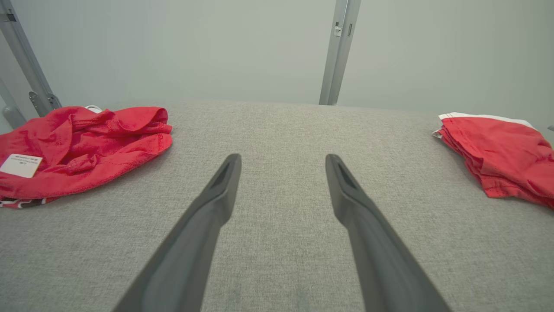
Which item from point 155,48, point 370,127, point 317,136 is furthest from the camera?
point 155,48

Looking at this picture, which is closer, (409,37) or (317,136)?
(317,136)

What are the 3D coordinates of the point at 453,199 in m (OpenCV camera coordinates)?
(0.200, 0.057, 0.232)

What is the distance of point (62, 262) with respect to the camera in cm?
16.2

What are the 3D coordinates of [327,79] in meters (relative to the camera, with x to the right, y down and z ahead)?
(0.173, -0.234, 0.713)

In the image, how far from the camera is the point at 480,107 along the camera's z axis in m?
0.769

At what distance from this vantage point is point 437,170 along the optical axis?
0.885 feet

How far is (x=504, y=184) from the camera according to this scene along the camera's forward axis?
232mm

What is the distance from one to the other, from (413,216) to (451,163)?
132 mm

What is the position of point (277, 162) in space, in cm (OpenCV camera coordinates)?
(0.1, 1.6, 26.8)

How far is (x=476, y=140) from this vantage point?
279mm

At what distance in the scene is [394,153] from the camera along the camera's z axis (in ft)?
0.970

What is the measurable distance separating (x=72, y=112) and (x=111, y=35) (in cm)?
53.1

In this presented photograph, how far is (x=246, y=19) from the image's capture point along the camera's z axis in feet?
2.002

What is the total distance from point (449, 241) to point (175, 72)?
79.1cm

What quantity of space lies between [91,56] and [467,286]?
1.006m

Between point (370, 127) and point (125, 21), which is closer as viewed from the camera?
point (370, 127)

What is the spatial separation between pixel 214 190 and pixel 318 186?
175mm

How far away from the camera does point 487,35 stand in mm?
626

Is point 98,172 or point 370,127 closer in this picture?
point 98,172

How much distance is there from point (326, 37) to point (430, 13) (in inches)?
12.33

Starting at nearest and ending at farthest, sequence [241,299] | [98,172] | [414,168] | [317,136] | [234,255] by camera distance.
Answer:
[241,299]
[234,255]
[98,172]
[414,168]
[317,136]

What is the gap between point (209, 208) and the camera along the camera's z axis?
0.242 ft
